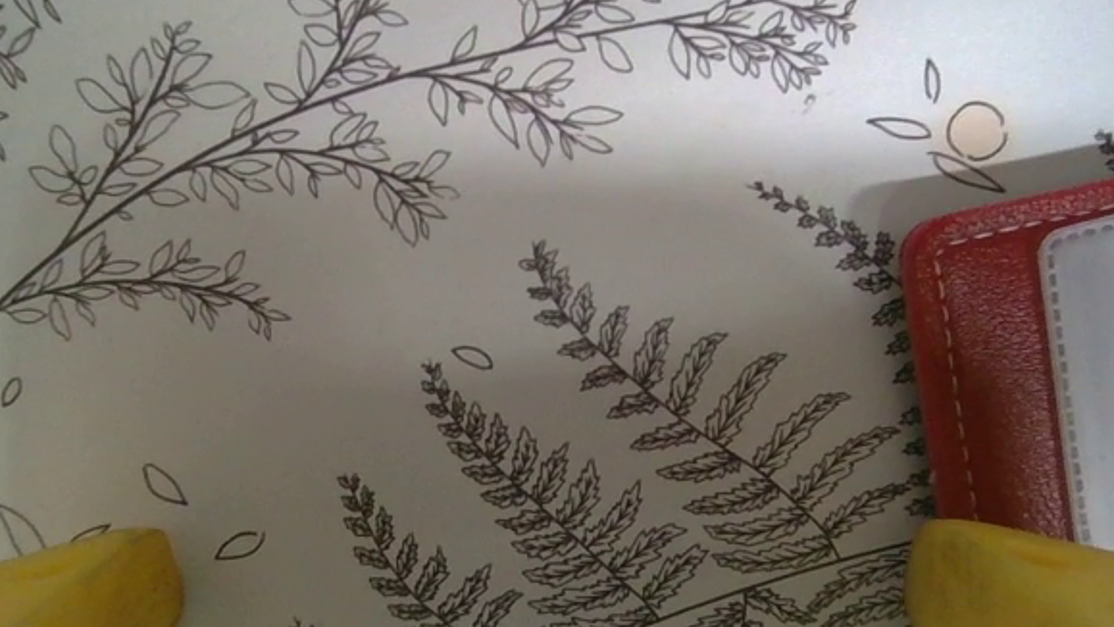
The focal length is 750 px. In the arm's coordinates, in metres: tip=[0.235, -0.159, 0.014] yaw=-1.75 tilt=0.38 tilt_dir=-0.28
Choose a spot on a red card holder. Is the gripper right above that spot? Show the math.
Red card holder: at (974, 287)
Going straight down, the gripper lands at: (547, 548)
Offset right in the image: about 0.053 m
Offset up in the image: about 0.033 m
Image right, in the arm's axes = (cos(yaw), sin(yaw)) = (cos(-1.75), sin(-1.75)) = (-0.178, -0.984)
Image up, in the arm's axes = (-sin(yaw), cos(yaw)) = (0.984, -0.178)
Move = offset right * image right + offset up * image up = 0.053 * (-0.178, -0.984) + 0.033 * (0.984, -0.178) = (0.023, -0.058) m
Goal = tip + move = (0.235, -0.159) + (0.023, -0.058) = (0.258, -0.217) m
Distance to move = sqrt(0.023^2 + (-0.058)^2) = 0.062 m
Lined up (within 0.02 m)? 0.062 >= 0.02, so no
